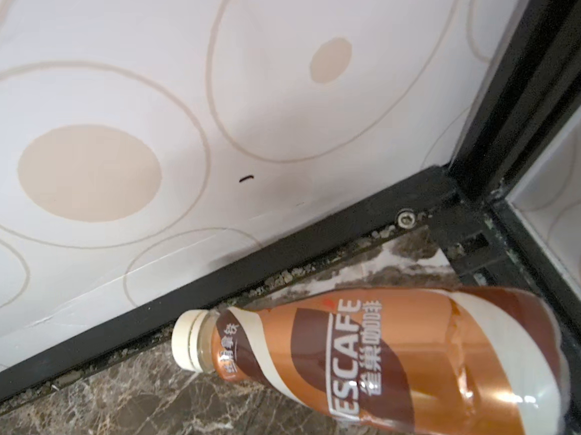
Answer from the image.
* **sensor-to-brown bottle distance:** 119 millimeters
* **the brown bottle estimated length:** 162 millimeters
